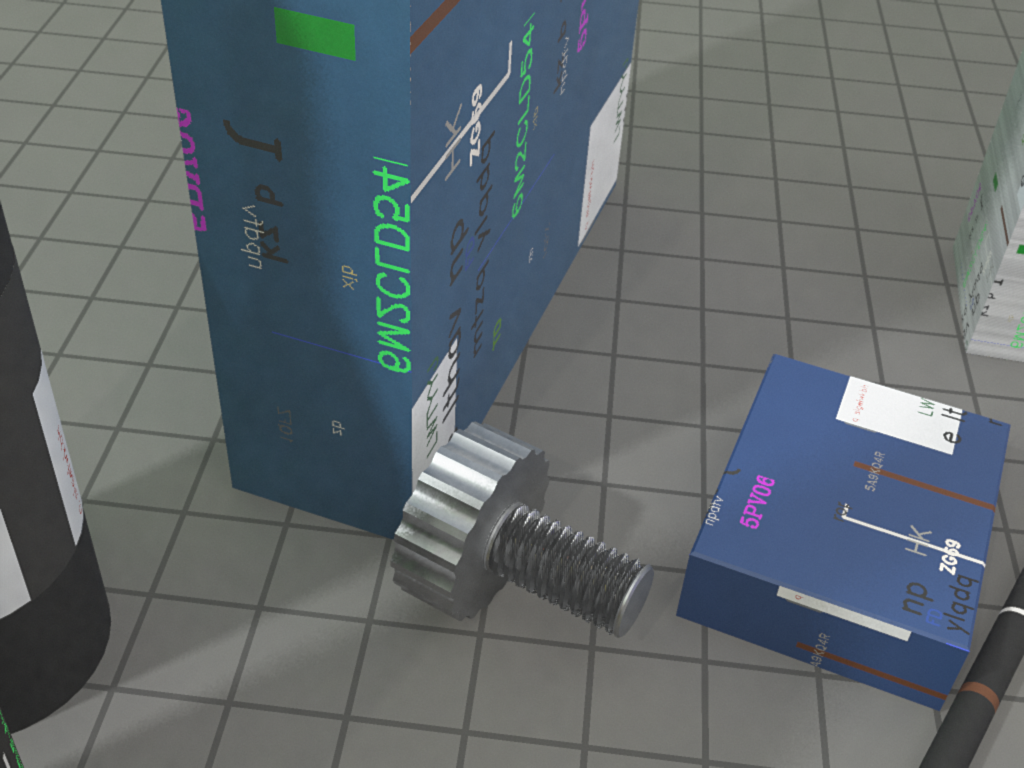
Q: The box at pixel (851,530) — depth (centimetres)? Answer in JSON.
A: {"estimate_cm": 32.2}
Q: Estimate the camera's range to the bolt at pixel (499,536). (in centimetres) Answer in JSON.
A: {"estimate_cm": 30.9}
Q: Of point (25,415) and point (939,744), which lies nearer to the camera? Answer in JSON.
A: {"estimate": "point (25,415)"}
